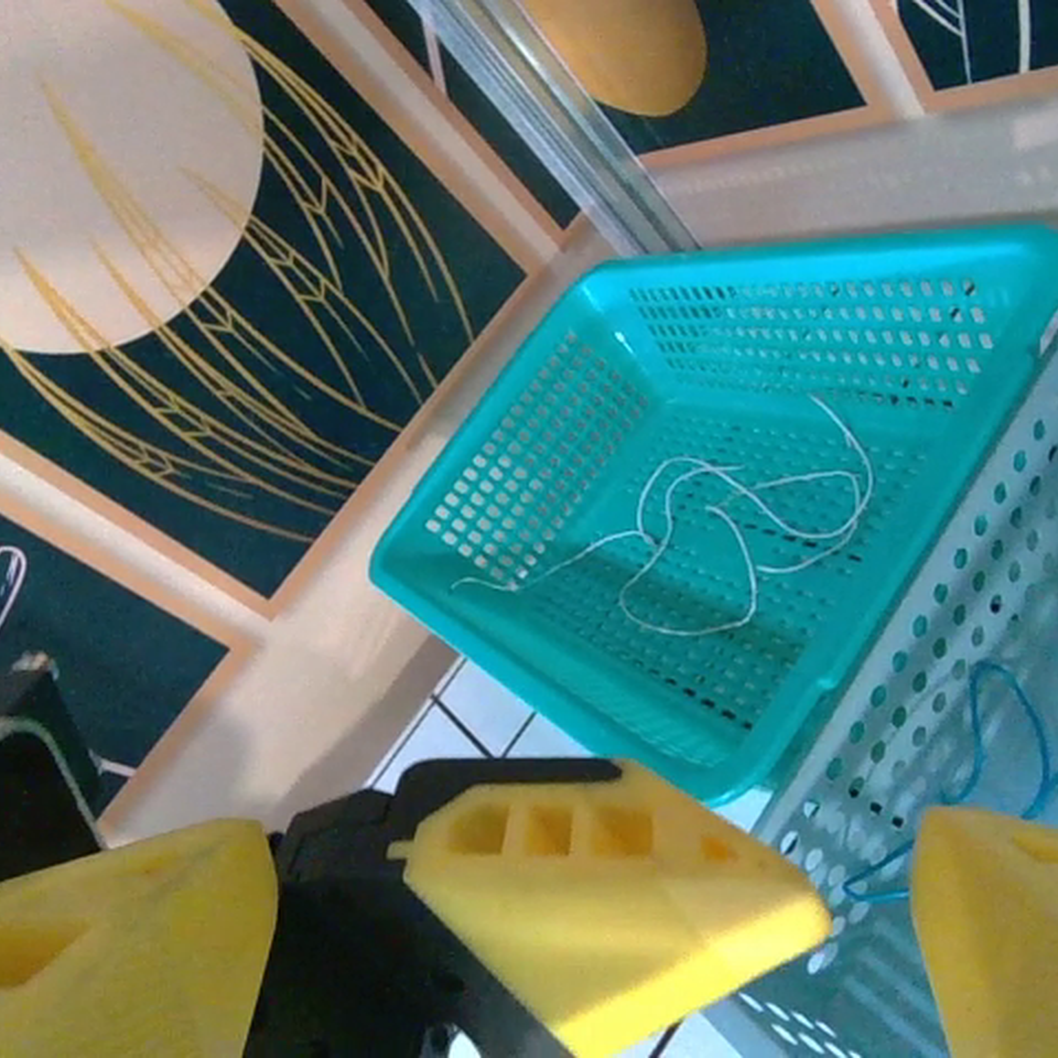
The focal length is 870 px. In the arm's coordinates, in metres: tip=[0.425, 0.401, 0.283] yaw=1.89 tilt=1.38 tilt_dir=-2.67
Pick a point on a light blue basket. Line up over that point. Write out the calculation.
Light blue basket: at (968, 642)
Where the gripper would land: below the picture
Gap right in the picture ≈ 0.019 m
Gap up in the picture ≈ 0.174 m
Picture right, in the arm's axes = (cos(yaw), sin(yaw)) = (cos(1.89), sin(1.89)) = (-0.314, 0.949)
Picture up, in the arm's axes = (-sin(yaw), cos(yaw)) = (-0.949, -0.314)
Move = gap right × picture right + gap up × picture up = 0.019 × (-0.314, 0.949) + 0.174 × (-0.949, -0.314) = (-0.171, -0.037) m
New position = tip + move = (0.425, 0.401) + (-0.171, -0.037) = (0.254, 0.364) m
Distance to move = √((-0.171)² + (-0.037)²) = 0.175 m
Lined up already (within 0.02 m)? 0.175 ≥ 0.02, so no
